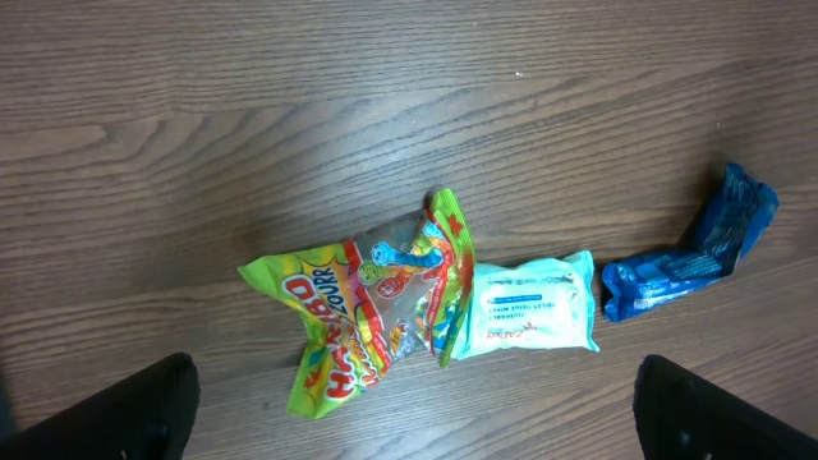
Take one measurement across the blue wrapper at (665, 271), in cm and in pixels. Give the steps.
True span ≈ 17.6 cm
Opposite edges: (608, 319), (768, 186)
Span in pixels = √((768 − 608)² + (319 − 186)²) = 208 px
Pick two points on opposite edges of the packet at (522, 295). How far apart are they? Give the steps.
True span ≈ 6.6 cm
Opposite edges: (521, 266), (525, 347)
Span in pixels = √((525 − 521)² + (347 − 266)²) = 81 px
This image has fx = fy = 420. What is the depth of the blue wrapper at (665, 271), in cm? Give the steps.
Distance from the camera = focal length × true span / span in pixels = 420 × 17.6 / 208 = 35.5 cm
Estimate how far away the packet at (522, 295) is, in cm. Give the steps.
Distance from the camera = focal length × true span / span in pixels = 420 × 6.6 / 81 = 34.2 cm
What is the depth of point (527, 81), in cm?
34.1
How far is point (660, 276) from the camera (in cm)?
34.7
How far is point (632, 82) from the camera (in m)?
0.36
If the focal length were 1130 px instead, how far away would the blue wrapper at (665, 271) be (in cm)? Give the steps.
Distance from the camera = focal length × true span / span in pixels = 1130 × 17.6 / 208 = 95.6 cm
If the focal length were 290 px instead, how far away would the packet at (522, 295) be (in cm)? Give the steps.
Distance from the camera = focal length × true span / span in pixels = 290 × 6.6 / 81 = 23.6 cm
